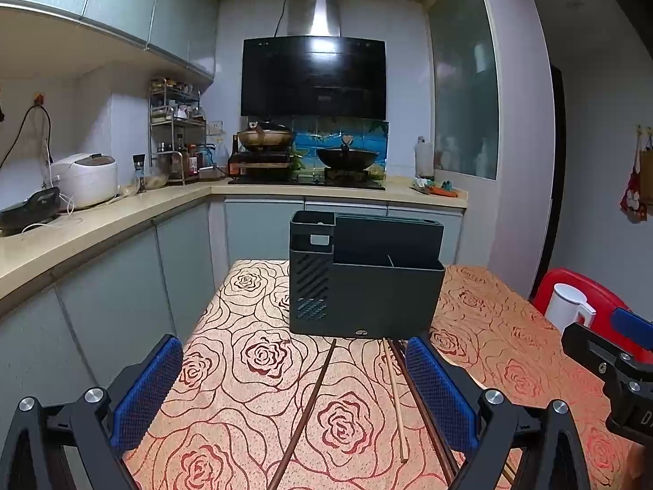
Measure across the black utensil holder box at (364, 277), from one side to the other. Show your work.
Real span ~ 17.1 cm
Opposite edges: (360, 337), (369, 215)
Apparent span = sqrt((369 - 360)**2 + (337 - 215)**2) = 122 px
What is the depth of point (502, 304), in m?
0.444
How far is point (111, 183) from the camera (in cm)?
90.7
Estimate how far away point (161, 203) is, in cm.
81.9
